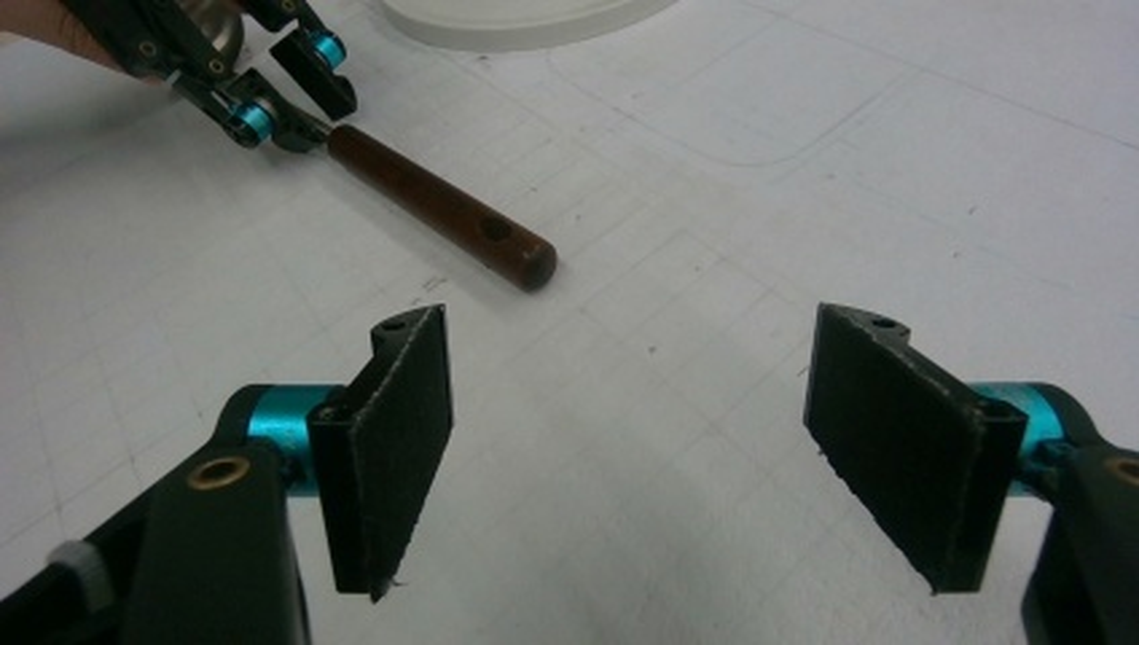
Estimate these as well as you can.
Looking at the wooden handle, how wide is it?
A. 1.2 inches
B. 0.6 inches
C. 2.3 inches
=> B
